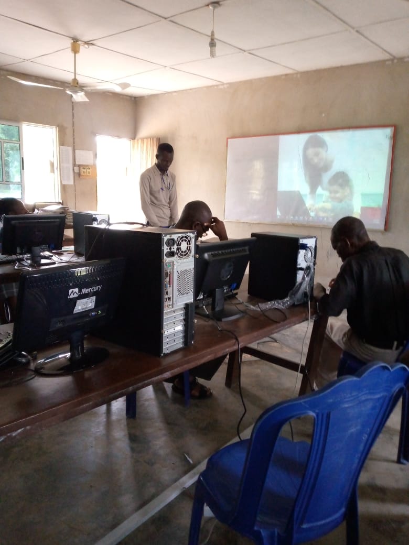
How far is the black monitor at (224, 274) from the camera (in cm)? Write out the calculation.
Edge pixels: (231, 239), (216, 319)
Real span ≈ 37.7 cm
Span in pixels = √((231 - 216)² + (319 - 239)²) = 81 px
Focal length ≈ 410 px
Depth = focal length · real span / span in pixels = 410 · 37.7 / 81 = 190.8 cm
